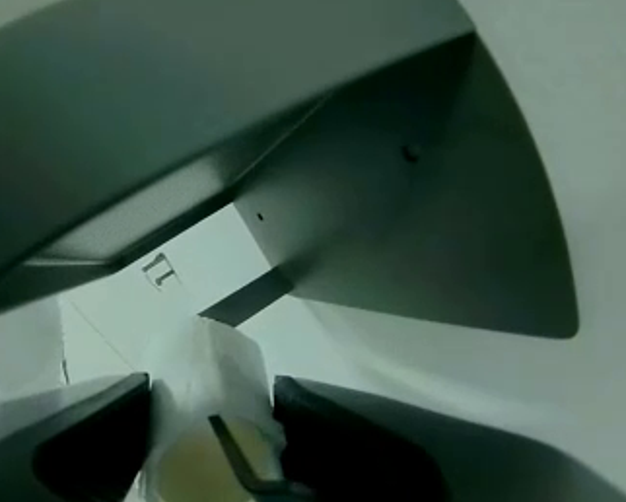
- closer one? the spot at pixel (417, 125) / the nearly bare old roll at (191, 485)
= nearly bare old roll at (191, 485)
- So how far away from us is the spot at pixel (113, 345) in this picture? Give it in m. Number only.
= 1.66
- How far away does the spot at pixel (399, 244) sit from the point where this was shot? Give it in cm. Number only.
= 10
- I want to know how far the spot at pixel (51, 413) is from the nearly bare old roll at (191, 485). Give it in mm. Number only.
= 34
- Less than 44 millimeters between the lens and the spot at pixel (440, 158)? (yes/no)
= No.
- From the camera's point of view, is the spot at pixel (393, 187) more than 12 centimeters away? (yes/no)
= No.
